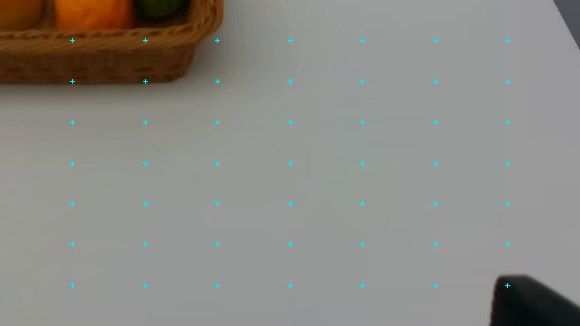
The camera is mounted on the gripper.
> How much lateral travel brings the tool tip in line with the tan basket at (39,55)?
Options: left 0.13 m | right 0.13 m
left 0.13 m
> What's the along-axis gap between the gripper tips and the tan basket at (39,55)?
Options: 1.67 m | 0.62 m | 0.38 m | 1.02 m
0.38 m
